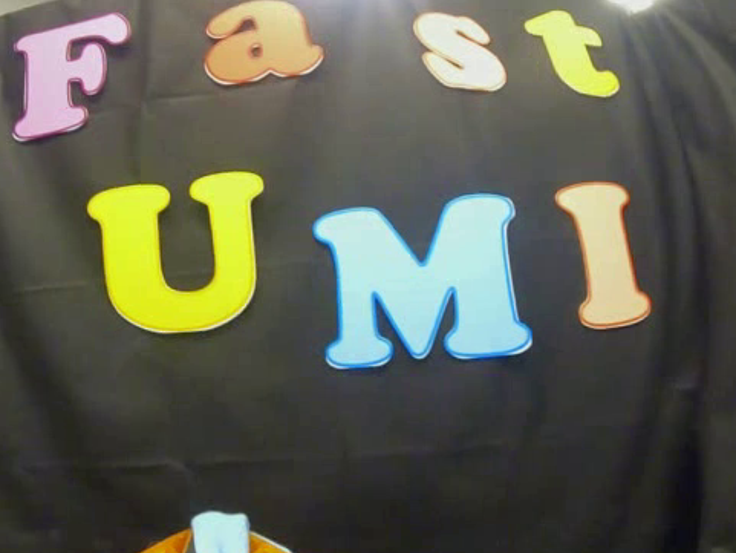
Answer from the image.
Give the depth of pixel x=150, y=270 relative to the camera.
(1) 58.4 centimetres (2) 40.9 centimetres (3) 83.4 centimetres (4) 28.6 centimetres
3
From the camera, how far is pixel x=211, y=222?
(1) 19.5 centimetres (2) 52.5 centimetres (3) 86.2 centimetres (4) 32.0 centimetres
3
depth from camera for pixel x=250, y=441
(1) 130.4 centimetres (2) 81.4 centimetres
2
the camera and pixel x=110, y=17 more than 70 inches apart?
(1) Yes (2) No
2
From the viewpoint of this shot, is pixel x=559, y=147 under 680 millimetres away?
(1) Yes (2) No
2
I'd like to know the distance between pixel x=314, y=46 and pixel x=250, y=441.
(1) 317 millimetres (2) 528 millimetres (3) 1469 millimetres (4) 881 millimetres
4
